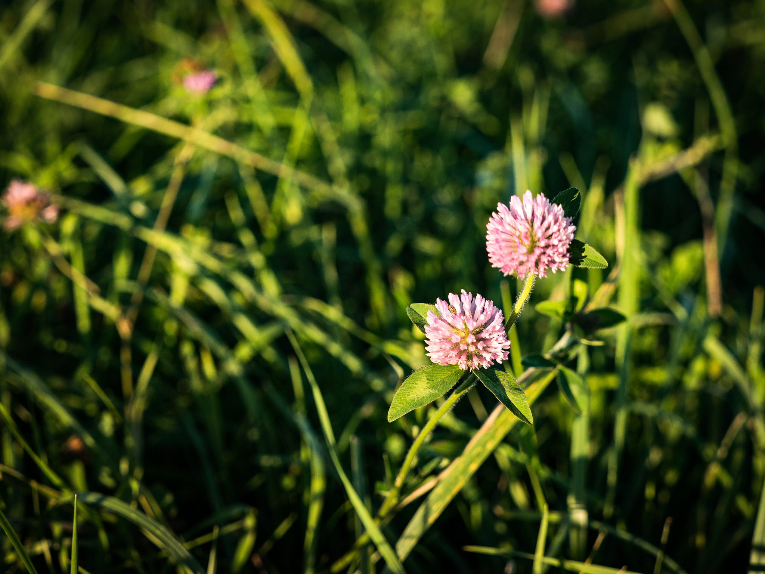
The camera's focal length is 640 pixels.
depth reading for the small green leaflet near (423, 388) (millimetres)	163
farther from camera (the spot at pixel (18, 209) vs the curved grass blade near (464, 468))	spot at pixel (18, 209)
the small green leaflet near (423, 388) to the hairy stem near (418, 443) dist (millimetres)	20
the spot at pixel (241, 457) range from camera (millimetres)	262
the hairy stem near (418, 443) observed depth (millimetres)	174
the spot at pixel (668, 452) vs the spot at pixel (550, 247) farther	spot at pixel (668, 452)
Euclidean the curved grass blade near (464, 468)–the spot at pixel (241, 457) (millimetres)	108
